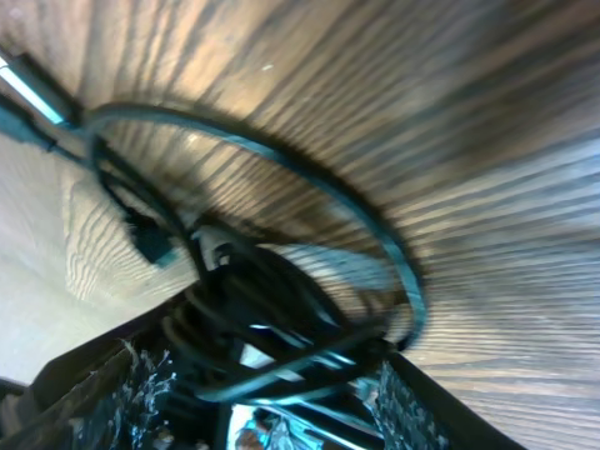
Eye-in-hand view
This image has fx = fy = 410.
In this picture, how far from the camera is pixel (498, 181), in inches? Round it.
about 3 inches
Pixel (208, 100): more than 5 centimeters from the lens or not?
yes
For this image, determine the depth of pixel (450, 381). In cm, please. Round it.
about 18 centimeters
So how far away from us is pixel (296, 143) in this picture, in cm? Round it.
about 10 centimeters
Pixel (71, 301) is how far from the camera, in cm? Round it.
about 80 centimeters
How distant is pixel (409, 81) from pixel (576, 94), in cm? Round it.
about 2 centimeters
